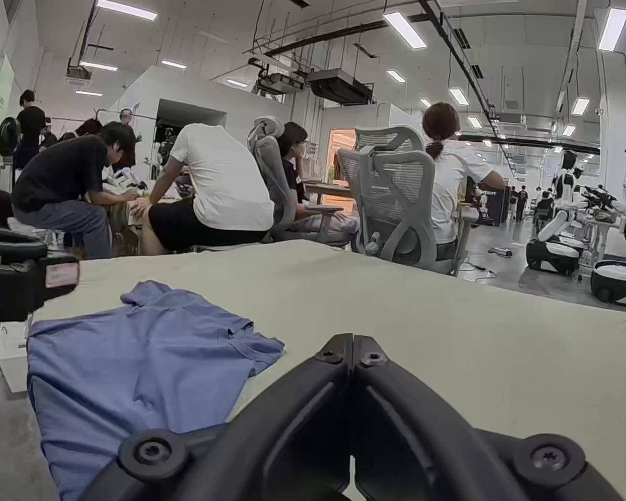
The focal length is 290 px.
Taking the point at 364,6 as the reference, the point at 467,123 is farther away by 262.3 centimeters.
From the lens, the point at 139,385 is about 34.7 centimeters away.
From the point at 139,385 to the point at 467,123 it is 857.1 centimeters.
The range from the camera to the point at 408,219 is 111.1 centimeters.
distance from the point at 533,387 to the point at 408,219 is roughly 83.9 centimeters
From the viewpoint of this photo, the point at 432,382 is 42.3 centimeters away.
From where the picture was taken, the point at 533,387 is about 36.2 centimeters away.
